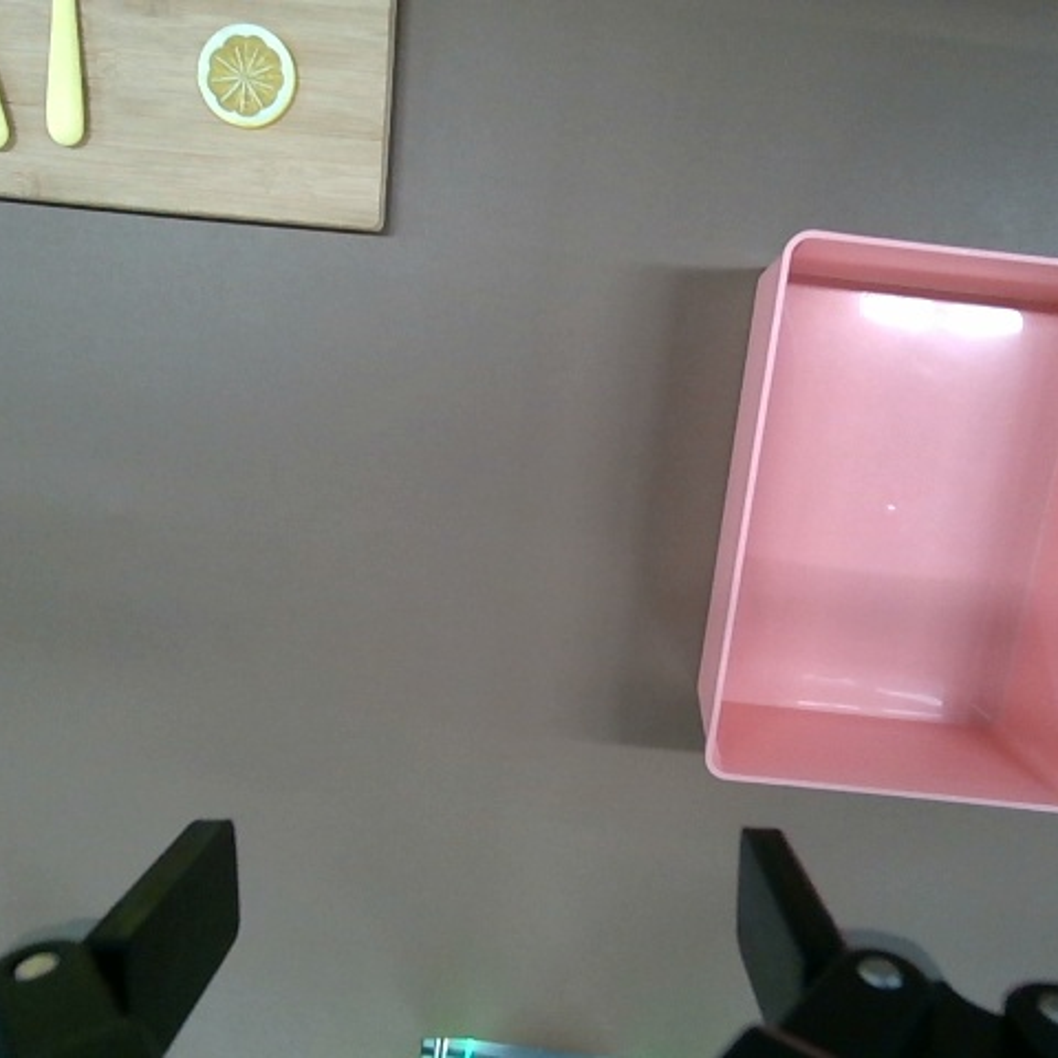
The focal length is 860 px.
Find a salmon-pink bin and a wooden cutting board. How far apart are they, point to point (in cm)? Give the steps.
Salmon-pink bin: pixel (735, 552), depth ~ 51.0 cm
Wooden cutting board: pixel (128, 177), depth ~ 53.1 cm
Offset across the image ~ 44.3 cm
Depth offset = 53.1 - 51.0 = 2.1 cm
Straight-line distance = sqrt(offset across the image**2 + depth offset**2) = sqrt(44.3**2 + 2.1**2) = 44.3 cm
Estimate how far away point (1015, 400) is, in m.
0.57
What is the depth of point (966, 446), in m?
0.57
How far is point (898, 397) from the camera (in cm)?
56.7
